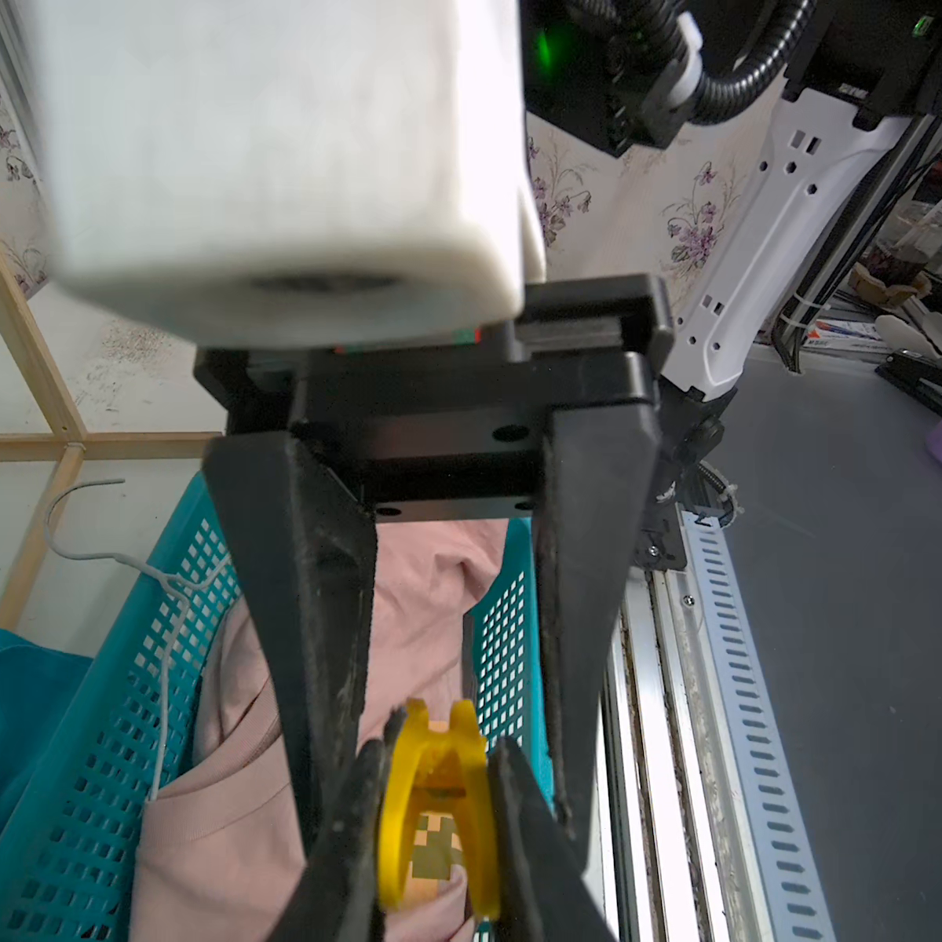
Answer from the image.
**Question:** I'd like to know the vertical offset, gripper frame, from my fingers' line to the yellow clothespin seen at (438, 767).
**Answer:** 0.5 centimeters down

**Question:** Give me the range from the camera to the yellow clothespin seen at (438, 767).
**Answer:** 10.0 centimeters

